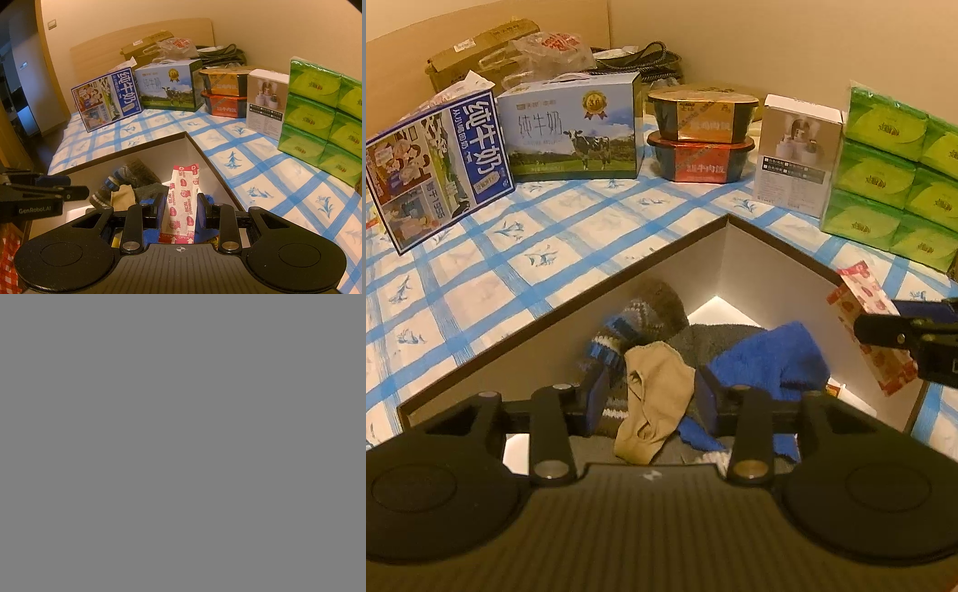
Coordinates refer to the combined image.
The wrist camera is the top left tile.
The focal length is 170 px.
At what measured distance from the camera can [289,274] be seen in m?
0.035

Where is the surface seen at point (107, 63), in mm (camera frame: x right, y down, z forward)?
(-609, -779, 1168)

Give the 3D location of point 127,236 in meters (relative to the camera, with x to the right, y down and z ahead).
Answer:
(-0.022, 0.034, 0.063)

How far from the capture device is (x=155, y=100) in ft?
2.382

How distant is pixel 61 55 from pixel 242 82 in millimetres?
1493

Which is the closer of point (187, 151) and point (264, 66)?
point (187, 151)

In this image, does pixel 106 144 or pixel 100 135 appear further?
pixel 100 135

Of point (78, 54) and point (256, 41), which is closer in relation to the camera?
point (256, 41)

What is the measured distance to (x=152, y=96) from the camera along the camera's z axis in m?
0.722

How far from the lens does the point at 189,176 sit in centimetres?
16.0

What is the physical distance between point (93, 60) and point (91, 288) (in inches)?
60.59

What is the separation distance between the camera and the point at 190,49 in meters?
0.987

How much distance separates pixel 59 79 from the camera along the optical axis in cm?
112.6

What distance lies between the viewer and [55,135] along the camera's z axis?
220.4cm

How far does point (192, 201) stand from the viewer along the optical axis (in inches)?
5.59

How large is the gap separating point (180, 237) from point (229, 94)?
0.535 metres

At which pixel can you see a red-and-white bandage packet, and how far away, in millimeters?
[183, 197], 145 millimeters

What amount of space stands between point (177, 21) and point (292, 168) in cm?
152.9
